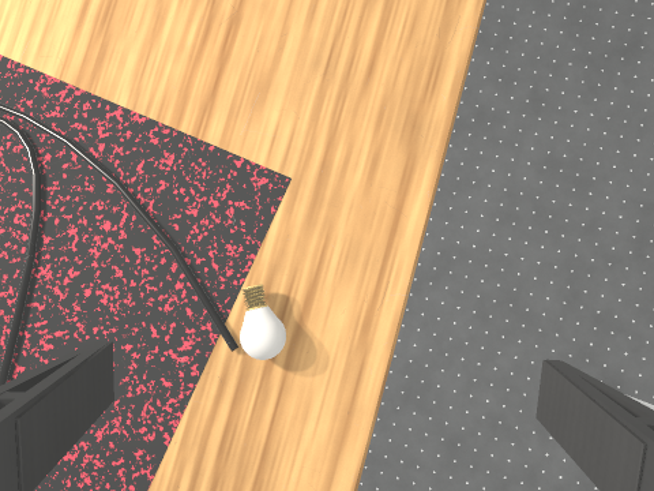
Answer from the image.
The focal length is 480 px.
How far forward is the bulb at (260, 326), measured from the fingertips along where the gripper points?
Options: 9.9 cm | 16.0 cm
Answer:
16.0 cm
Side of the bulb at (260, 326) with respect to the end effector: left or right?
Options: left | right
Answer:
left
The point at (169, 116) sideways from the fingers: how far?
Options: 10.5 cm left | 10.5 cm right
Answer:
10.5 cm left
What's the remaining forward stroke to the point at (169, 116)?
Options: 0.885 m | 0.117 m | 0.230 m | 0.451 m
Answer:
0.230 m
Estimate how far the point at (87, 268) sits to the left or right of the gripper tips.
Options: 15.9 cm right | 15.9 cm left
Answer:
15.9 cm left
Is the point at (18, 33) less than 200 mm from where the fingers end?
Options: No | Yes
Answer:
No
